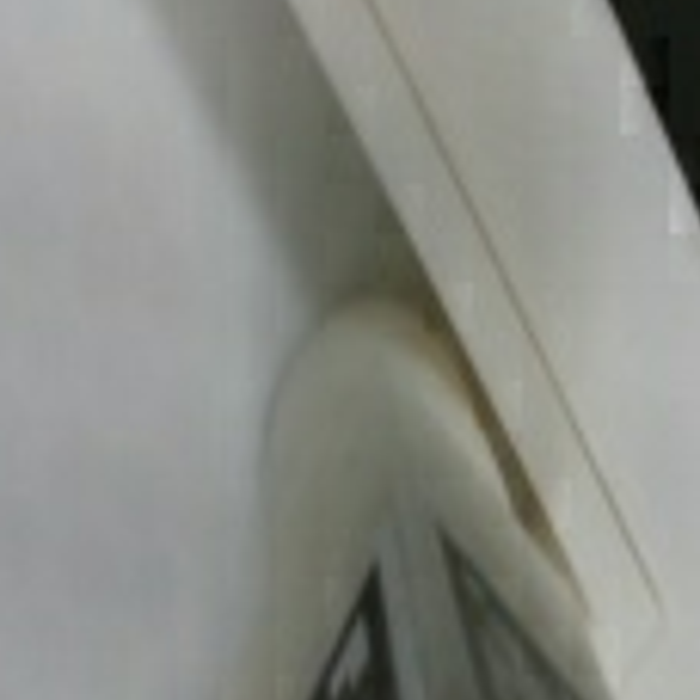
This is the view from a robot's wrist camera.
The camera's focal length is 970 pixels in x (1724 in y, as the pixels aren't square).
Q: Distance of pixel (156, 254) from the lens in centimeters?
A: 13.9
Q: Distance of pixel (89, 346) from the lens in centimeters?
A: 14.0
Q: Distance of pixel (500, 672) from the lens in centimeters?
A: 8.3
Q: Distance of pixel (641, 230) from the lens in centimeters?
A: 11.7
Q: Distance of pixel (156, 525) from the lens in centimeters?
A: 14.6
